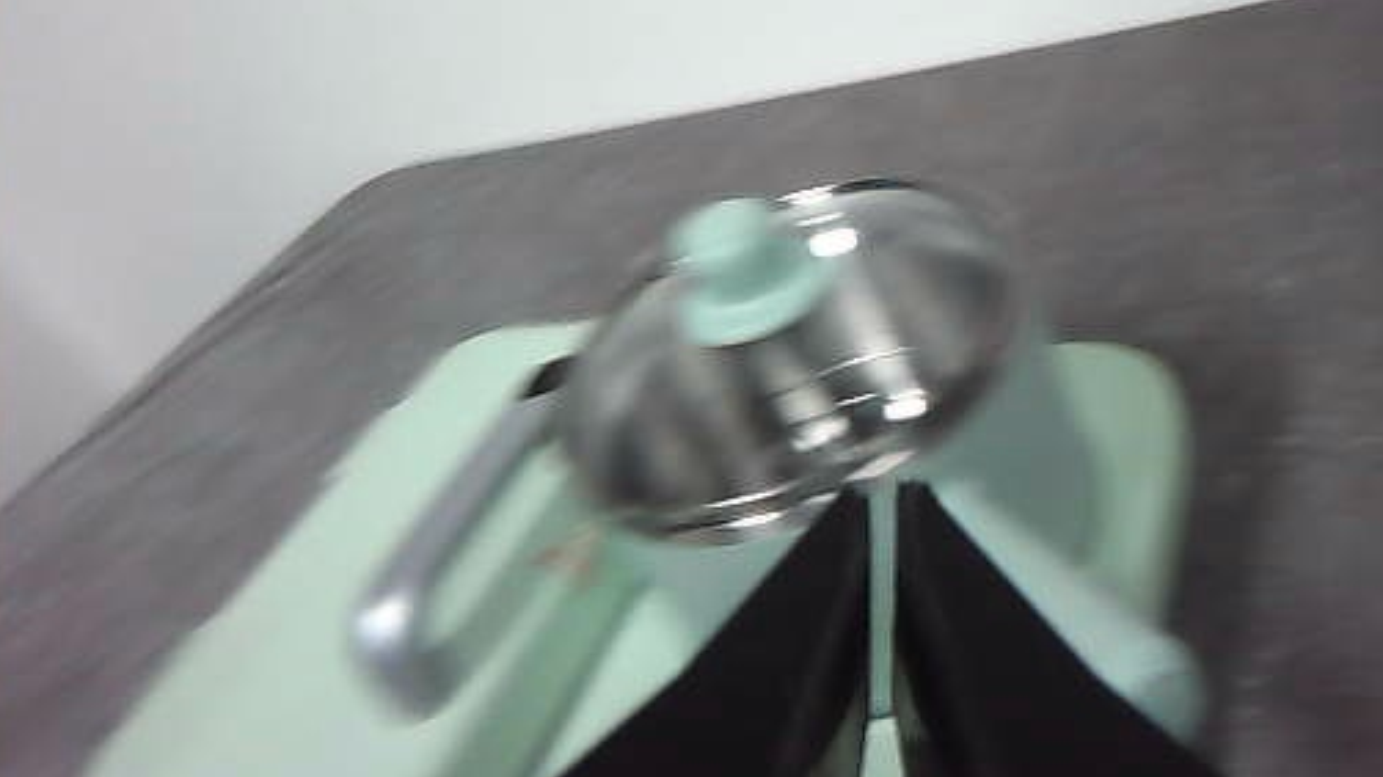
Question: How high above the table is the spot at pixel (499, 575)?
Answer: Relative to the table, the height of the spot at pixel (499, 575) is 9.7 cm.

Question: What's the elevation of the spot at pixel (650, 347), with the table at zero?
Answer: Measured up from the table, the spot at pixel (650, 347) is at 13.9 cm.

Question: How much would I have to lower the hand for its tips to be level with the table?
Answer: The fingertips are 26.0 cm off the table.

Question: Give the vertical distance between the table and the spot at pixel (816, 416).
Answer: Measured up from the table, the spot at pixel (816, 416) is at 11.3 cm.

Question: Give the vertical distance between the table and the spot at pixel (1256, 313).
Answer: Measured up from the table, the spot at pixel (1256, 313) is at 0.0 cm.

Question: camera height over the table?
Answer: The lens's height over the table is 34.5 cm.

